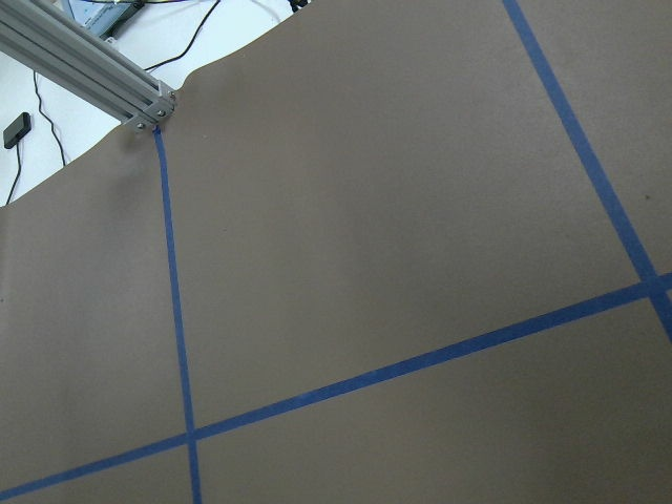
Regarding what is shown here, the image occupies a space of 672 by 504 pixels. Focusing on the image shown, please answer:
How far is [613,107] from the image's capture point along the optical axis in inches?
13.73

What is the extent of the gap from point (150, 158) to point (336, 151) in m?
0.258

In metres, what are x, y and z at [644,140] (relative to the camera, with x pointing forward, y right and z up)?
(0.333, 0.213, 0.076)

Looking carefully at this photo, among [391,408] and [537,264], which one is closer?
[537,264]

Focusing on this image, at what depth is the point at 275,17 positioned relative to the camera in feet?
2.299

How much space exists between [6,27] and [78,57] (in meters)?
0.063

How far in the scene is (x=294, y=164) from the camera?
0.476 metres

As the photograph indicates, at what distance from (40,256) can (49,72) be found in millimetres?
262

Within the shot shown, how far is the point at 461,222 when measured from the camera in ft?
1.248

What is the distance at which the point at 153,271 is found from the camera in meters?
0.530

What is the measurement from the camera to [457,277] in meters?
0.370

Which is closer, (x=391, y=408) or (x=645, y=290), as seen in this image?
(x=645, y=290)

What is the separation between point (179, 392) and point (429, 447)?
251 millimetres

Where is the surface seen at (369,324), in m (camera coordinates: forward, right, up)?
(0.394, 0.027, -0.061)

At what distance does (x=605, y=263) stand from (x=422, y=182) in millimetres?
150

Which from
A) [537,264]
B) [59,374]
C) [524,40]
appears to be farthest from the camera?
[59,374]

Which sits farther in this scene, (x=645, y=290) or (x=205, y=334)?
(x=205, y=334)

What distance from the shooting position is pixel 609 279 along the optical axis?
1.054ft

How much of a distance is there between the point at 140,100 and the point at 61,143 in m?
0.440

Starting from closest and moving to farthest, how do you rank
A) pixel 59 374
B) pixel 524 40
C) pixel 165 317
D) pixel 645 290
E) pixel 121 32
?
1. pixel 645 290
2. pixel 524 40
3. pixel 165 317
4. pixel 59 374
5. pixel 121 32

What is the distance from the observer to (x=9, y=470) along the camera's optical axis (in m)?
0.558

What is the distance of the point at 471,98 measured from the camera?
0.404 meters

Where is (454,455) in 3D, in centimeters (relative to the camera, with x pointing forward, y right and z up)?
(33.8, 8.2, -14.3)
